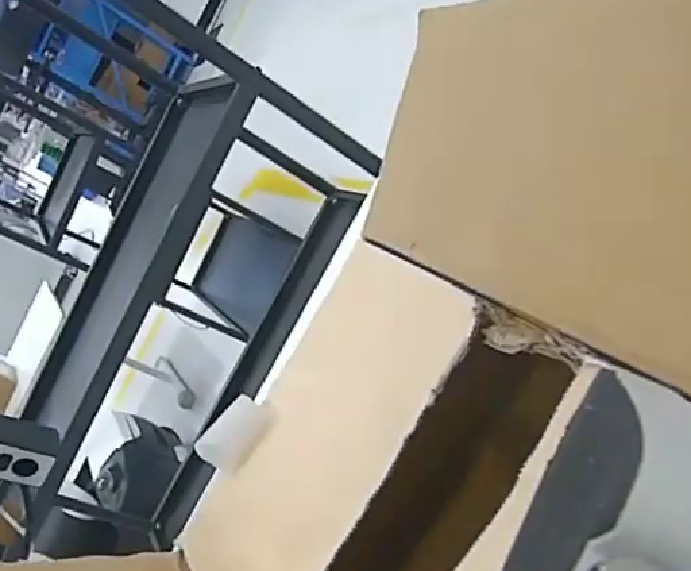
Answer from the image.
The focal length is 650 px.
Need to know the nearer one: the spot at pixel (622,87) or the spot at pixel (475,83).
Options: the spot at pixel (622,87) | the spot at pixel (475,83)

the spot at pixel (622,87)

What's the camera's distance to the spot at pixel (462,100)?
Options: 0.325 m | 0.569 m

0.325 m

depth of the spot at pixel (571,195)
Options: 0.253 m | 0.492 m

0.253 m

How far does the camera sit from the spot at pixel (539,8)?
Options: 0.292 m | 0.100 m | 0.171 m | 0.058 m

0.292 m

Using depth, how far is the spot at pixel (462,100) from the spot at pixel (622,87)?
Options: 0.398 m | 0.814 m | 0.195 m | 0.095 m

0.095 m

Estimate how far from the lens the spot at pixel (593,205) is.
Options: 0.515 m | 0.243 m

0.243 m

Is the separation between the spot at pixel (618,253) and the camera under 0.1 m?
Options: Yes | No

No

